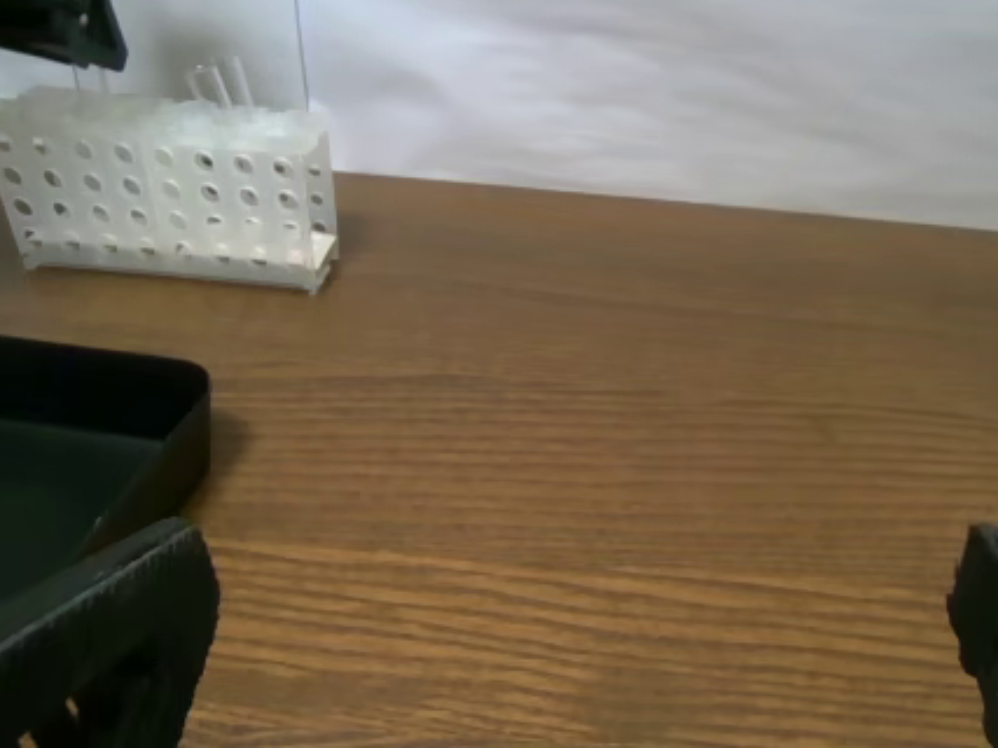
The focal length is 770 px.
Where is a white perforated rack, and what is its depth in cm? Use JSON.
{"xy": [150, 185], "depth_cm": 43.2}
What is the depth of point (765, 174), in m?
0.618
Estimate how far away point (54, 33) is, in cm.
35.7
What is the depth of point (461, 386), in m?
0.402
